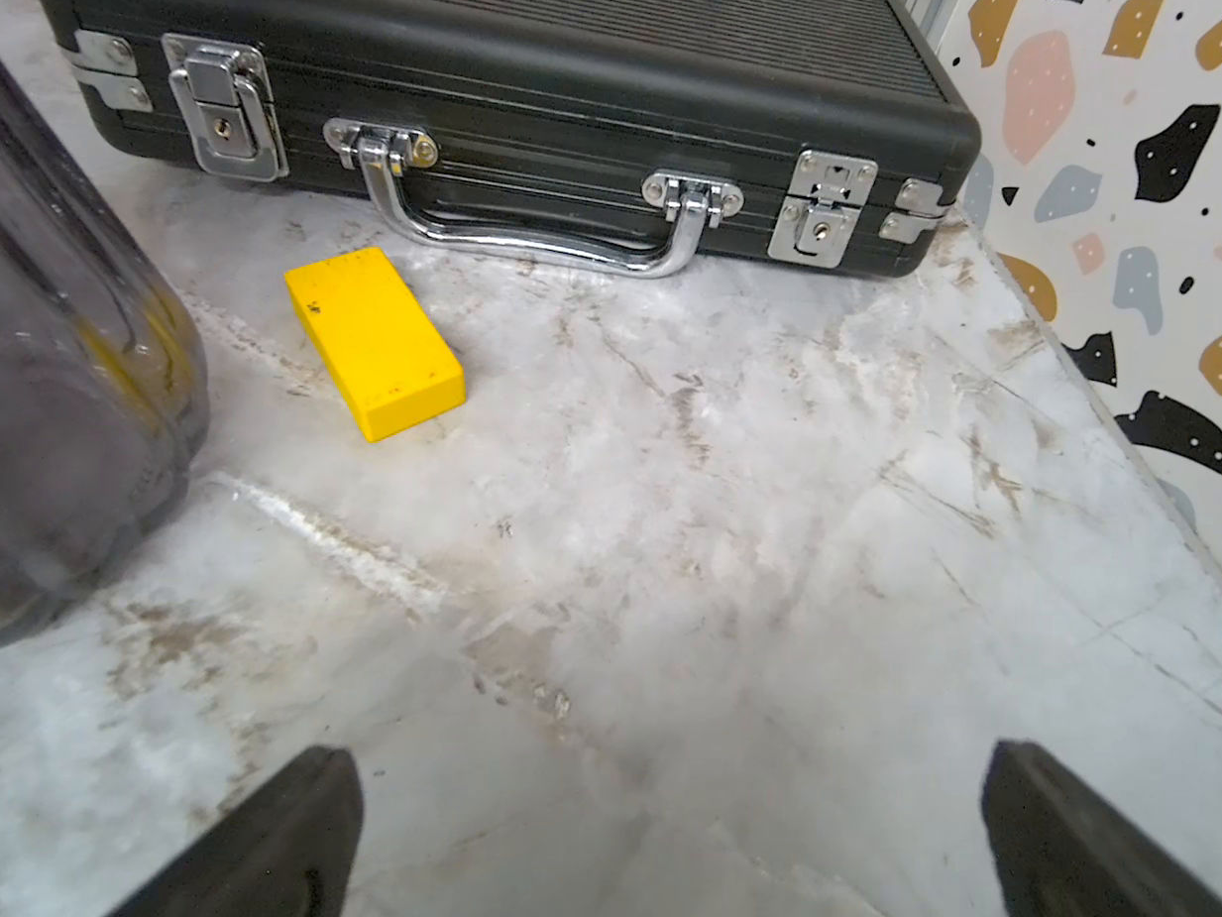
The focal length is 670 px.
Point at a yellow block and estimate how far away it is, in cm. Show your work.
Pixel: (395, 370)
Endpoints: (326, 364), (422, 311)
Apparent span = √((422 - 326)² + (364 - 311)²) = 110 px
Physical span ≈ 3.0 cm
Distance = focal length × physical span / apparent span = 670 × 3.0 / 110 = 18.3 cm
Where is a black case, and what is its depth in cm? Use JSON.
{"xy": [601, 32], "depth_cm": 21.7}
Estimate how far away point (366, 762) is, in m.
0.141
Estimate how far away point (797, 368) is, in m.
0.240
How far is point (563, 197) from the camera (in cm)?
23.4
